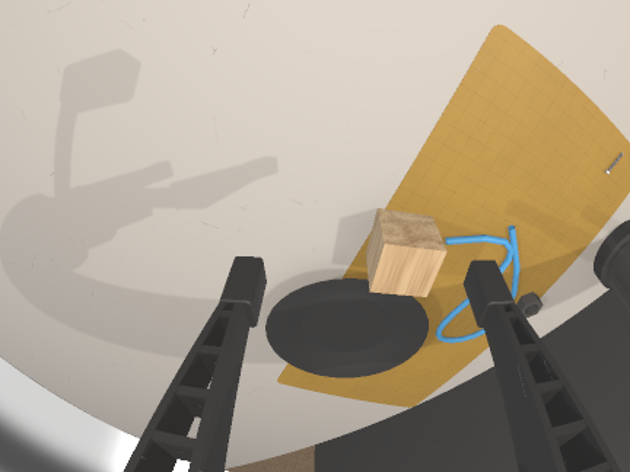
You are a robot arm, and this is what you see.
What's the depth of the nut at (527, 302) in this frame in centimeters? No need to be exact. Reply in plain English.
Answer: I'd estimate 30 centimeters.
How far back from the lens is point (273, 136) in centimeters? No need to be exact. Reply in plain English.
Answer: The depth is 23 centimeters.
How far away from the viewer does the cube at (403, 254) sit in centimeters? No need to be exact. Reply in plain English.
Answer: 23 centimeters or so.
